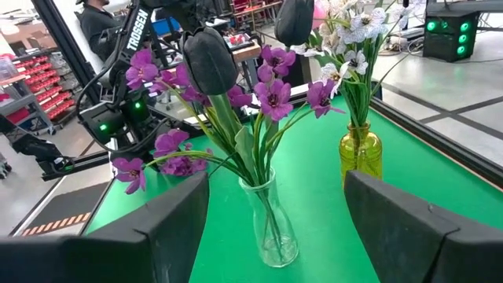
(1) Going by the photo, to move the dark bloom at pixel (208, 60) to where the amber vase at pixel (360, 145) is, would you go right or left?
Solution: right
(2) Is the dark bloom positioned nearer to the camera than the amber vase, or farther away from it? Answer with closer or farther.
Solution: closer
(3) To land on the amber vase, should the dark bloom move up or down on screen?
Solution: down
